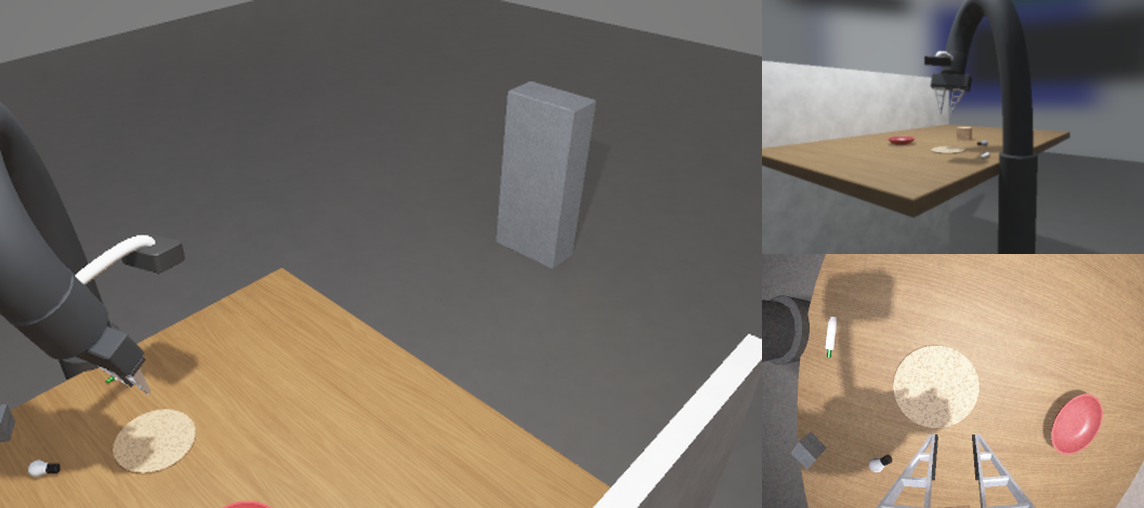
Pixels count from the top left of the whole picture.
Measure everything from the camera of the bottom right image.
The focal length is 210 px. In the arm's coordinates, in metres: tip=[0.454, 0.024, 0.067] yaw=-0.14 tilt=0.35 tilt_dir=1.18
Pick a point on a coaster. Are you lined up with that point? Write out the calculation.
Coaster: at (936, 386)
Spot straight below the gripper: (947, 394)
Error right in the image ≈ -0.013 m
Error up in the image ≈ 0.010 m
Image right, in the arm's axes = (cos(yaw), sin(yaw)) = (cos(-0.14), sin(-0.14)) = (0.990, -0.140)
Image up, in the arm's axes = (-sin(yaw), cos(yaw)) = (0.140, 0.990)
Move = error right * image right + error up * image up = -0.013 * (0.990, -0.140) + 0.010 * (0.140, 0.990) = (-0.011, 0.012) m
New position = tip + move = (0.454, 0.024) + (-0.011, 0.012) = (0.443, 0.036) m
Length of the move = sqrt((-0.011)^2 + 0.012^2) = 0.016 m
Lined up (within 0.02 m)? 0.016 < 0.02, so yes
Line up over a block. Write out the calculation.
Block: at (809, 450)
Spot straight below the gripper: (947, 394)
Error right in the image ≈ -0.186 m
Error up in the image ≈ -0.071 m
Image right, in the arm's axes = (cos(yaw), sin(yaw)) = (cos(-0.14), sin(-0.14)) = (0.990, -0.140)
Image up, in the arm's axes = (-sin(yaw), cos(yaw)) = (0.140, 0.990)
Move = error right * image right + error up * image up = -0.186 * (0.990, -0.140) + (-0.071) * (0.140, 0.990) = (-0.194, -0.044) m
New position = tip + move = (0.454, 0.024) + (-0.194, -0.044) = (0.260, -0.020) m
Length of the move = sqrt((-0.194)^2 + (-0.044)^2) = 0.199 m
Lined up before moving (within 0.02 m)? 0.199 >= 0.02, so no
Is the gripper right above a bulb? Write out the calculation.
Bulb: at (879, 463)
Spot straight below the gripper: (947, 394)
Error right in the image ≈ -0.091 m
Error up in the image ≈ -0.088 m
Image right, in the arm's axes = (cos(yaw), sin(yaw)) = (cos(-0.14), sin(-0.14)) = (0.990, -0.140)
Image up, in the arm's axes = (-sin(yaw), cos(yaw)) = (0.140, 0.990)
Move = error right * image right + error up * image up = -0.091 * (0.990, -0.140) + (-0.088) * (0.140, 0.990) = (-0.102, -0.074) m
New position = tip + move = (0.454, 0.024) + (-0.102, -0.074) = (0.352, -0.050) m
Length of the move = sqrt((-0.102)^2 + (-0.074)^2) = 0.126 m
Lined up (within 0.02 m)? 0.126 >= 0.02, so no
